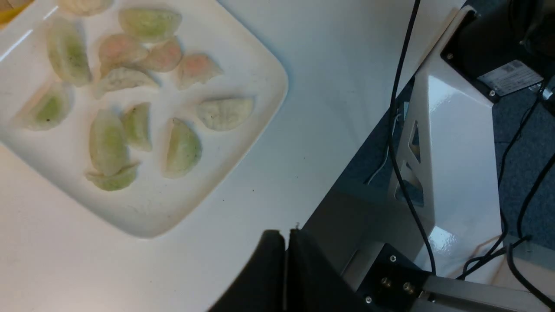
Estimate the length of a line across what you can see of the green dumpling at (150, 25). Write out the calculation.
Physical size ~ 5.4 cm
Edge pixels: (120, 23), (177, 27)
Size in pixels = sqrt((177 - 120)**2 + (27 - 23)**2) = 57 px
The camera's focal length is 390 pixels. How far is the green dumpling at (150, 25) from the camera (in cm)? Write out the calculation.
Distance = focal length * physical size / size in pixels = 390 * 5.4 / 57 = 36.9 cm
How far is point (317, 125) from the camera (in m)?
0.437
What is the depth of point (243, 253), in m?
0.397
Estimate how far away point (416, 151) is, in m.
0.539
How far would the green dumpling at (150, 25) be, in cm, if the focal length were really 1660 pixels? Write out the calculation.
Distance = focal length * physical size / size in pixels = 1660 * 5.4 / 57 = 157.3 cm
